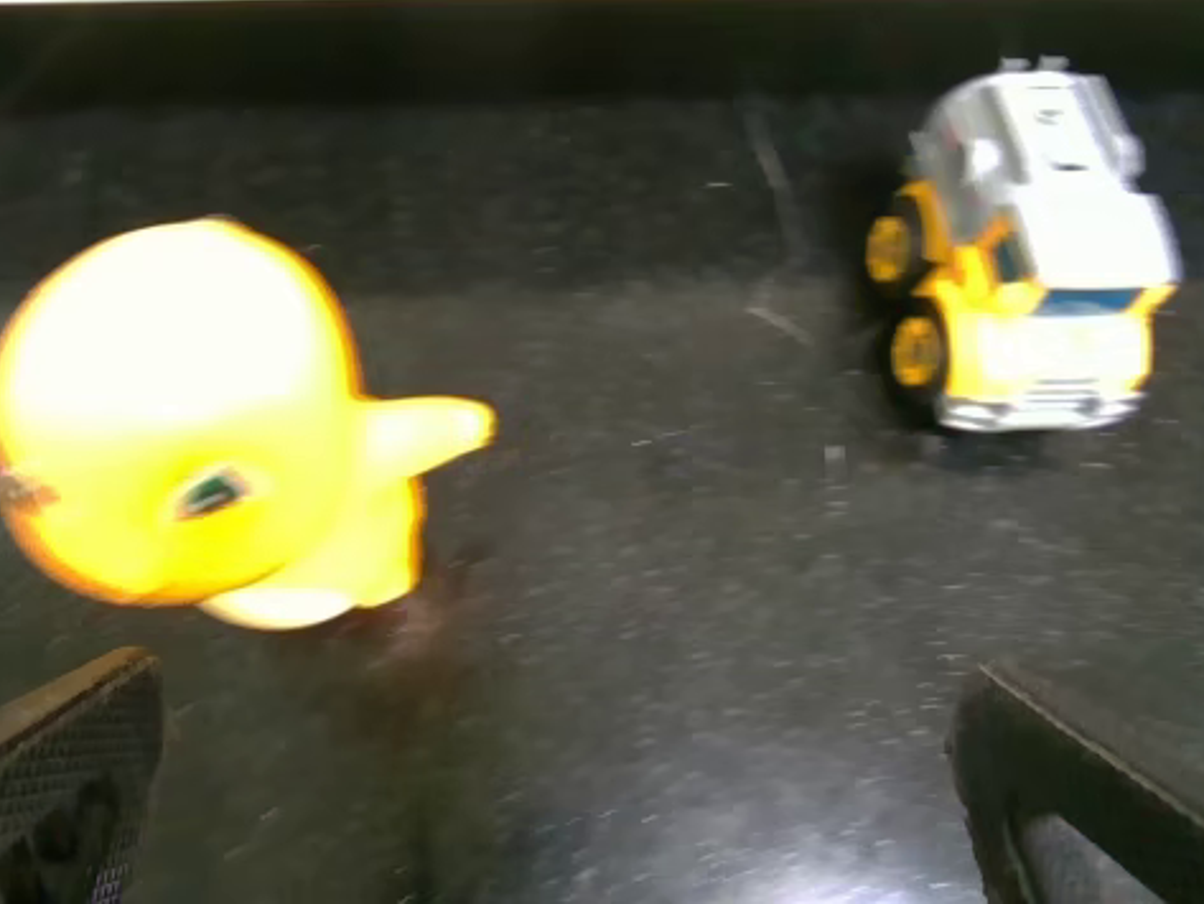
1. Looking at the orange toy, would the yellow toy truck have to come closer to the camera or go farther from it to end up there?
closer
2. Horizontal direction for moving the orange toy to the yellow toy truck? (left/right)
right
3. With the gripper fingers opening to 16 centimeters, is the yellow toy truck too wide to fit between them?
no
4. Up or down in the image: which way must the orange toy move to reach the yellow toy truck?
up
